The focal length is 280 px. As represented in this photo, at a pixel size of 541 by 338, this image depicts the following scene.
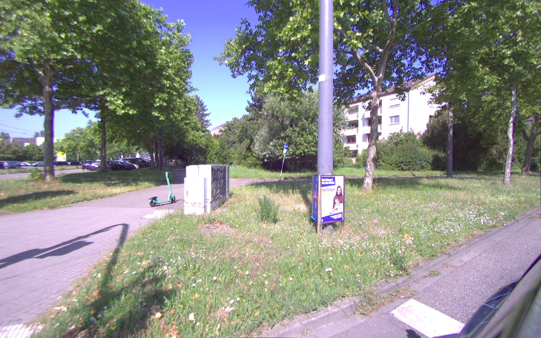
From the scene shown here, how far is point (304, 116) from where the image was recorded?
28.9 meters

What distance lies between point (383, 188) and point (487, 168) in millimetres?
42213

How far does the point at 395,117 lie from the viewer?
48.9 m

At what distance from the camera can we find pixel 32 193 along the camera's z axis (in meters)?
12.3

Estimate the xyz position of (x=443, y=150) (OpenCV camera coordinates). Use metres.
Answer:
(24.10, -1.95, 38.16)

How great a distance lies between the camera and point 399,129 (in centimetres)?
4500

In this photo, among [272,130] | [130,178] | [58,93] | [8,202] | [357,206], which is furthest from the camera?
[272,130]

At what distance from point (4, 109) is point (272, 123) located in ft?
71.2

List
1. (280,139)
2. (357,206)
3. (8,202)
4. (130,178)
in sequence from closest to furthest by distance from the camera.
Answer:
(357,206), (8,202), (130,178), (280,139)

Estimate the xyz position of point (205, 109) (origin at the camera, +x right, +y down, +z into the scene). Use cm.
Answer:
(-1556, -1372, 7093)

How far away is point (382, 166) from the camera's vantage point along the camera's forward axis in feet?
113

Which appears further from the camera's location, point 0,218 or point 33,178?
point 33,178

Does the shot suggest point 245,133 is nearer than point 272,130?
No

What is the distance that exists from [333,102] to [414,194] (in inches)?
279

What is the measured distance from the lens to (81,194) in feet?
39.4

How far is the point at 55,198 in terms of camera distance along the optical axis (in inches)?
446

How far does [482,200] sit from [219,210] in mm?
9212

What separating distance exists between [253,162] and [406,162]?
19.0 meters

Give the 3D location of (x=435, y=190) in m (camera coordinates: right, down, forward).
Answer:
(7.57, 1.05, 12.53)

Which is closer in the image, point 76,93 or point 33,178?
point 33,178

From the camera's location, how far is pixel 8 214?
29.2 feet

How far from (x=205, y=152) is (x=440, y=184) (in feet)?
120

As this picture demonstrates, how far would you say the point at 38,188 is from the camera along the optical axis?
13823 mm
